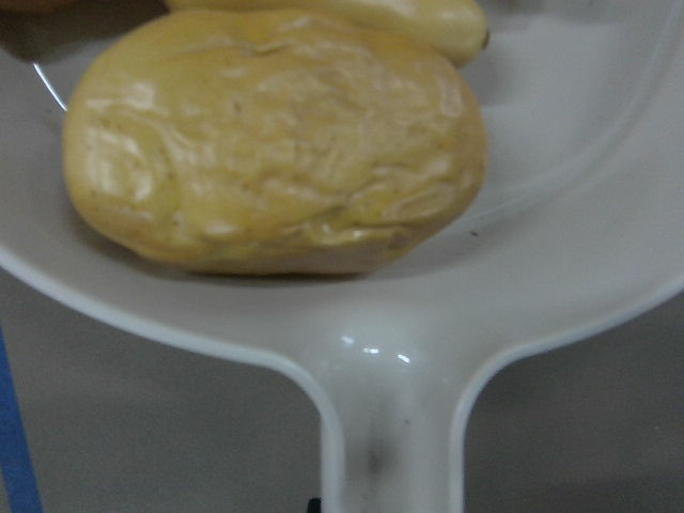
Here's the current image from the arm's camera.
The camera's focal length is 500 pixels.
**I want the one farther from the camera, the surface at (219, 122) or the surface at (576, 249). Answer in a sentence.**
Comparing the surface at (576, 249) and the surface at (219, 122), the more distant object is the surface at (576, 249).

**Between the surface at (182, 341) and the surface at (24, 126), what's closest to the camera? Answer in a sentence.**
Of the surface at (182, 341) and the surface at (24, 126), the lower depth value goes to the surface at (182, 341).

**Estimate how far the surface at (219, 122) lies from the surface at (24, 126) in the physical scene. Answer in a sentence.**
The estimated distance from the surface at (219, 122) to the surface at (24, 126) is 2.5 inches.

